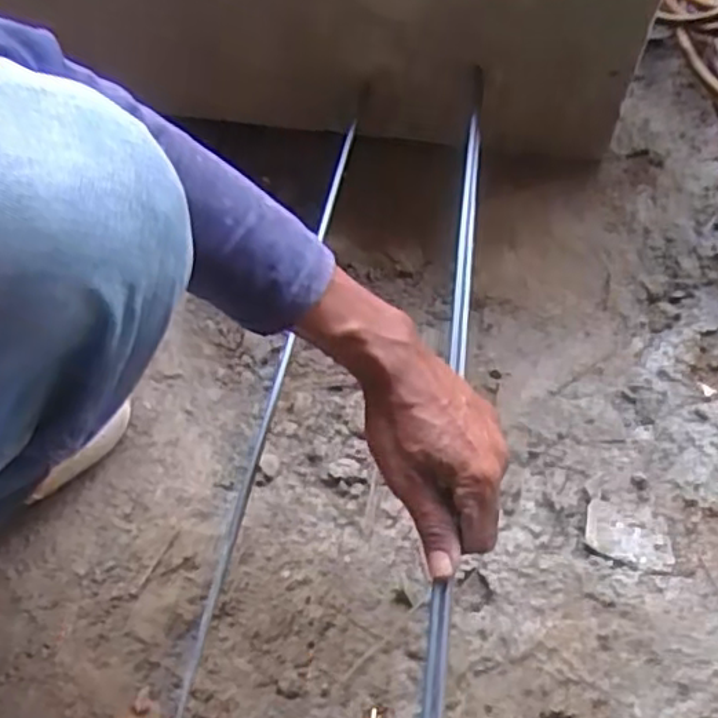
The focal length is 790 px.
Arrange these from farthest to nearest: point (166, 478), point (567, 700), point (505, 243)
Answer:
point (505, 243) → point (166, 478) → point (567, 700)

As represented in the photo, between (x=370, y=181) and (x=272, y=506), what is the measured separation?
1.131 ft

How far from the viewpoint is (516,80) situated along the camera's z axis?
0.67m

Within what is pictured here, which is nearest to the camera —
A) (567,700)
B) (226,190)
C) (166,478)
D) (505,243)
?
(226,190)

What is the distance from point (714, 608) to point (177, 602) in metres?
0.38

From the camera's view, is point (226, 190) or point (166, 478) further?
point (166, 478)

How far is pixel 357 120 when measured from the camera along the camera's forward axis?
2.465ft

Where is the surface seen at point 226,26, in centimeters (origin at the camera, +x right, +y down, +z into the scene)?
(-11.9, -29.9, 69.9)

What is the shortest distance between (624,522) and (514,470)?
0.09m

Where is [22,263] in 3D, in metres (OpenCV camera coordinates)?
(-0.100, -0.028, 0.233)

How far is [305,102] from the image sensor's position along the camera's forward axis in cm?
75.6

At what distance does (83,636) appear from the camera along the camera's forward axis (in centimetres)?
56.6

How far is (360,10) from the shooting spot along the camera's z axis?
648mm

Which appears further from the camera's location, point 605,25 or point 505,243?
point 505,243

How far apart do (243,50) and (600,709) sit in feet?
2.03

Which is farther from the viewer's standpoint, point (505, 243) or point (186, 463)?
point (505, 243)

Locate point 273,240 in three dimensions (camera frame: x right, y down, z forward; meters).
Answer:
(-0.048, -0.067, 0.441)

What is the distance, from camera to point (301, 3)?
659mm

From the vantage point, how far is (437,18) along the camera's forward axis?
24.96 inches

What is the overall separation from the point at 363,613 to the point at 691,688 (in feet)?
0.76

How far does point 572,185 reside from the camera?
729mm

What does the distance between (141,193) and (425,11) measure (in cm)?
45.5

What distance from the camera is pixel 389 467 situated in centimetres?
49.8
